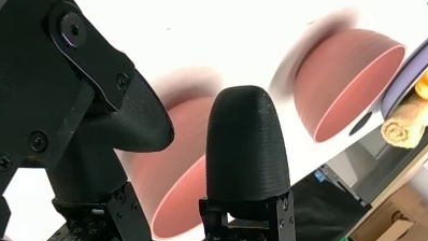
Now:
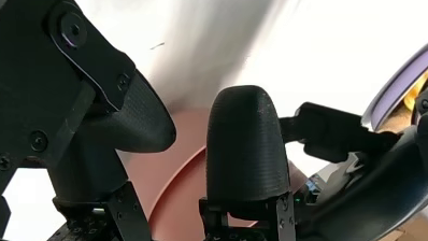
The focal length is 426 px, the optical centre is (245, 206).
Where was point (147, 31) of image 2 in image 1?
[156, 19]
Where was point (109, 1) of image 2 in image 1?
out of view
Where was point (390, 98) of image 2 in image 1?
[401, 86]
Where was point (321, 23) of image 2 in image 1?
[330, 9]
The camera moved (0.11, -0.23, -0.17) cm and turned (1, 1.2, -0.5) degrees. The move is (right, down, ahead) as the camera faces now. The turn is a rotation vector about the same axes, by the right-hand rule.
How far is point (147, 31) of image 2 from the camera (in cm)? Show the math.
In image 1: (156, 19)
Lens distortion: small
With the camera's turn undone = (156, 19) rotated by (-1, -1.2, 0.5) degrees = (149, 26)
Shift in y = 26 − 31 = -5 px, too small to triangulate
Depth by eye ≈ 23.9 cm
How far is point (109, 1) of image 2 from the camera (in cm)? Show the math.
In image 1: out of view, so can't triangulate
Depth by eye ≈ 20.6 cm
